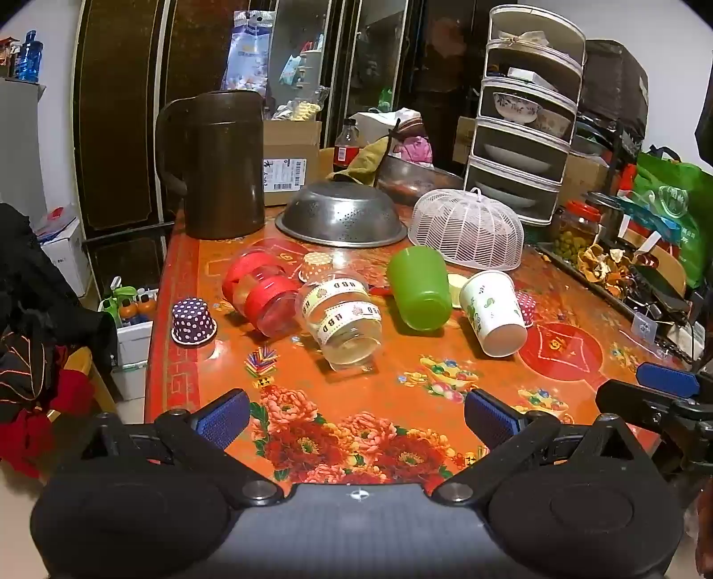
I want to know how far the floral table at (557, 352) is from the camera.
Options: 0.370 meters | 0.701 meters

0.370 meters

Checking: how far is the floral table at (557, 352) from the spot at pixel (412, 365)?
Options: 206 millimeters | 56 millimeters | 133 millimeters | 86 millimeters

206 millimeters

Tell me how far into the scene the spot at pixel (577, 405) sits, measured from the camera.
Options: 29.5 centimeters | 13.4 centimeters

29.5 centimeters

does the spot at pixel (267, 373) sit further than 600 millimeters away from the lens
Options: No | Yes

No

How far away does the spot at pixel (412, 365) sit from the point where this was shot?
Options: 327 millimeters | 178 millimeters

327 millimeters

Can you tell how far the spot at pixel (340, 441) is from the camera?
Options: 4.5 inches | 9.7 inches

9.7 inches

